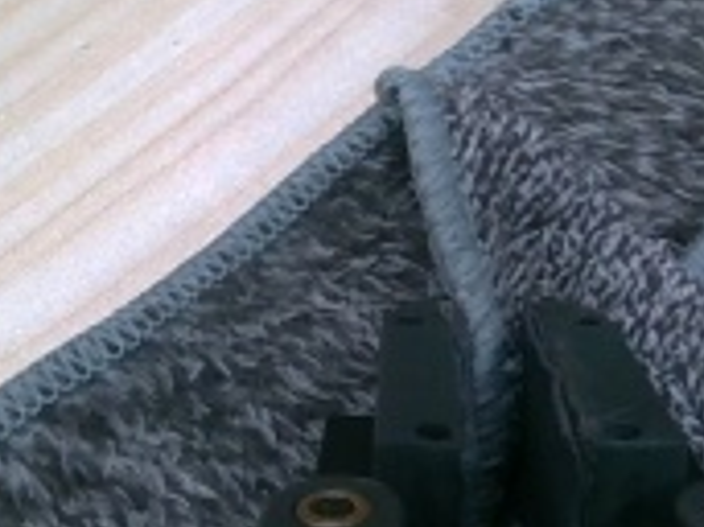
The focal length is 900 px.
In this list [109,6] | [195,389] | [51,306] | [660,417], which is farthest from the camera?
[109,6]

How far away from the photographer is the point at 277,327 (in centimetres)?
10.4

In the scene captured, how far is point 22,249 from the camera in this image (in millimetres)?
129

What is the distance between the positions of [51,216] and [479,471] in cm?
7.3

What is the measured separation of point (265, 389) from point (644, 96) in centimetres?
6.8

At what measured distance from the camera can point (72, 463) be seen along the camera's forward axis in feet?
0.322

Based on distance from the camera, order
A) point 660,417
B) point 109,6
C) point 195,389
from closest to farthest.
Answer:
point 660,417, point 195,389, point 109,6

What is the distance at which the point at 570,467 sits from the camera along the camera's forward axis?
0.075 metres

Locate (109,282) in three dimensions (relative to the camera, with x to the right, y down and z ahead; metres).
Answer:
(-0.033, 0.003, 0.126)

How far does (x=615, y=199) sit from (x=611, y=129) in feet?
0.057

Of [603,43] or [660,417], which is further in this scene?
[603,43]

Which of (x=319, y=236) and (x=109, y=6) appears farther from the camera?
(x=109, y=6)

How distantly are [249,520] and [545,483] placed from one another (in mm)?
32

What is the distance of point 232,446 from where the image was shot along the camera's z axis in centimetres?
9.8

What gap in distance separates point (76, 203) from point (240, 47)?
35mm

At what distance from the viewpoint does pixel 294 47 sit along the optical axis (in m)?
0.142

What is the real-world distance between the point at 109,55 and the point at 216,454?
0.072 meters

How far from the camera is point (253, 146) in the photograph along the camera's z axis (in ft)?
0.443

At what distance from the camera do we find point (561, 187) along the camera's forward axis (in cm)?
10.4

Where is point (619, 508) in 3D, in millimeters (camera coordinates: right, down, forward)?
(23, 21, 72)

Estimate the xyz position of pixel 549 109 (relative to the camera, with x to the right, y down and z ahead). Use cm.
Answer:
(2.9, -2.2, 12.9)

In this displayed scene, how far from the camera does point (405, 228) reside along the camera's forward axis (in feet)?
0.371

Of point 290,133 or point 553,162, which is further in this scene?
point 290,133
